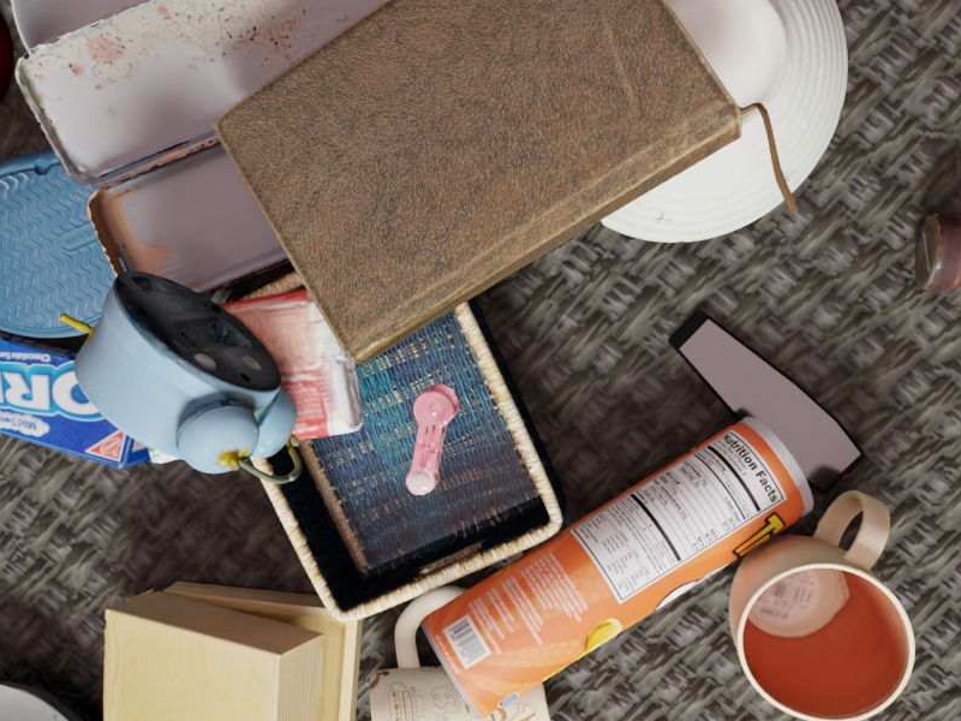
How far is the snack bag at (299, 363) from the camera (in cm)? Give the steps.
Edge pixels: (266, 296), (343, 434)
Real size parallel to the image plane ~ 8.2 cm
Apparent size = sqrt((343 - 266)**2 + (434 - 296)**2) = 158 px
Focal length ~ 1100 px
Depth = focal length * real size / apparent size = 1100 * 8.2 / 158 = 57.1 cm
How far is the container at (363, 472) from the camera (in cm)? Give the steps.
Edge pixels: (285, 532), (525, 410)
Real size parallel to the image plane ~ 15.2 cm
Apparent size = sqrt((525 - 285)**2 + (532 - 410)**2) = 269 px
Depth = focal length * real size / apparent size = 1100 * 15.2 / 269 = 62.2 cm
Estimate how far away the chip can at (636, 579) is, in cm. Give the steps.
Edge pixels: (448, 670), (795, 455)
Real size parallel to the image plane ~ 22.1 cm
Apparent size = sqrt((795 - 448)**2 + (670 - 455)**2) = 408 px
Depth = focal length * real size / apparent size = 1100 * 22.1 / 408 = 59.6 cm
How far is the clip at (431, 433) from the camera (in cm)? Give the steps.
Edge pixels: (442, 384), (412, 494)
Real size parallel to the image plane ~ 5.9 cm
Apparent size = sqrt((442 - 412)**2 + (494 - 384)**2) = 114 px
Depth = focal length * real size / apparent size = 1100 * 5.9 / 114 = 56.9 cm
